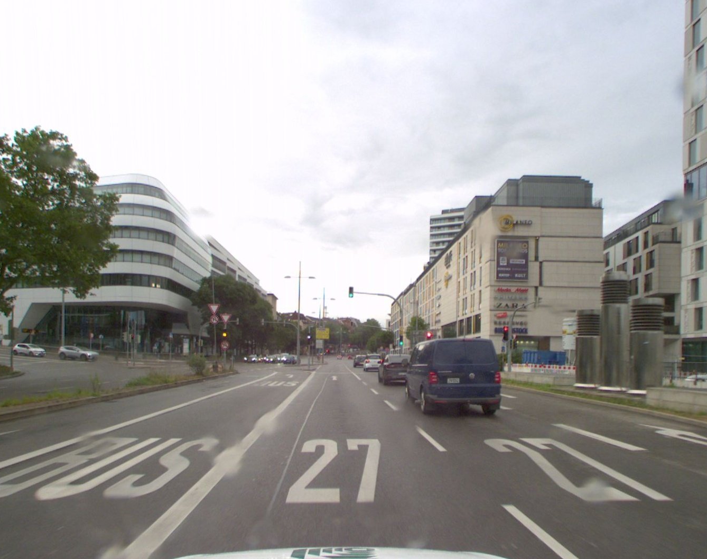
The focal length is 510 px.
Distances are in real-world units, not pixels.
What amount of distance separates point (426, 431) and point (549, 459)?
3.02 metres

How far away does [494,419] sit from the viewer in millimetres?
11988

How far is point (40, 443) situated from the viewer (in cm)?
830

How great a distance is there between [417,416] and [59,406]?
982 cm

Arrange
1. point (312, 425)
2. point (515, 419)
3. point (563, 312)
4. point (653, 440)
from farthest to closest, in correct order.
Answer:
point (563, 312) > point (515, 419) > point (312, 425) > point (653, 440)

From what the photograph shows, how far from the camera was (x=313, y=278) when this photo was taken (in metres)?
72.8

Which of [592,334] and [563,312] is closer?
[592,334]

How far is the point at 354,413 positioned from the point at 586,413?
5907 mm

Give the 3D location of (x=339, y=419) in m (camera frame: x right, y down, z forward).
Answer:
(-0.36, 3.34, 12.06)

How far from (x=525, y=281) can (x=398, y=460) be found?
64676 millimetres

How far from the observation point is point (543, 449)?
806 centimetres

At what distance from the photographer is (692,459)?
24.0 feet

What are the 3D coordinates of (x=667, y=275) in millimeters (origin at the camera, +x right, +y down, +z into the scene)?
(40599, -74, 69848)

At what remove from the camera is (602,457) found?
295 inches

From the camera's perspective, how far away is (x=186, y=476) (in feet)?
20.2

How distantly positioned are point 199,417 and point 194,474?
643 cm

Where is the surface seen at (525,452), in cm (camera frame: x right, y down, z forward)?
(263, 264, 773)

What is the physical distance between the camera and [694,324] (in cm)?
5201

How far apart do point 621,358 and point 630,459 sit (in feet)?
37.1

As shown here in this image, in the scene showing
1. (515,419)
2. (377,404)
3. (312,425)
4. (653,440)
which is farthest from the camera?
(377,404)

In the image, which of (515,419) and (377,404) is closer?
(515,419)

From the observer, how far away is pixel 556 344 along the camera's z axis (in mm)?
67809

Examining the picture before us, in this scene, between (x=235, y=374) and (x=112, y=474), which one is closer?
(x=112, y=474)
